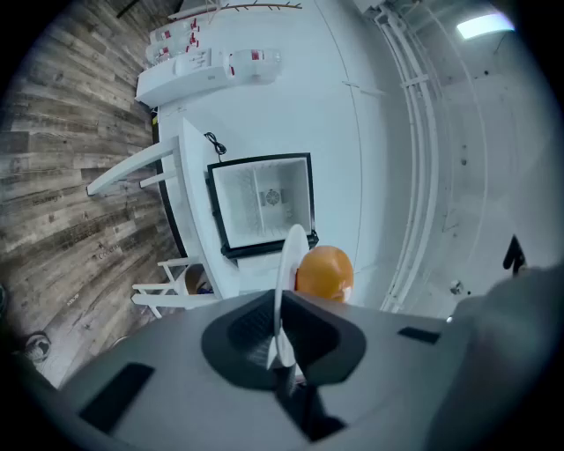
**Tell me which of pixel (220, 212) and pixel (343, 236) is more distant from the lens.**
When pixel (220, 212) and pixel (343, 236) are compared by camera distance, the farther is pixel (343, 236).

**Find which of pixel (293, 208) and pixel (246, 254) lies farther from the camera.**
Seen from the camera, of pixel (293, 208) and pixel (246, 254) the further one is pixel (293, 208).

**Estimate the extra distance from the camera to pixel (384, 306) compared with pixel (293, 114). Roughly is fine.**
The range offset of pixel (384, 306) beyond pixel (293, 114) is 911 mm.

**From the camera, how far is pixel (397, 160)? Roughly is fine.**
In camera coordinates, pixel (397, 160) has a depth of 1169 mm.

